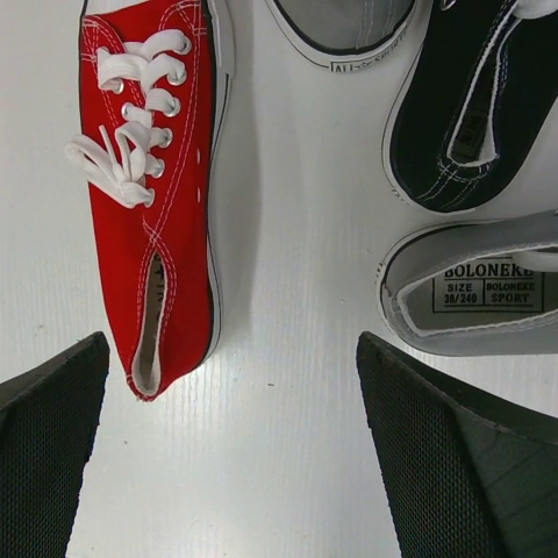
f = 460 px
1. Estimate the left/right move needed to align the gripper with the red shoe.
Should be 0.036 meters left.
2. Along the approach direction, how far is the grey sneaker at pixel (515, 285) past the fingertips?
The grey sneaker at pixel (515, 285): 0.058 meters.
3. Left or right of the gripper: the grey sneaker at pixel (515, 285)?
right
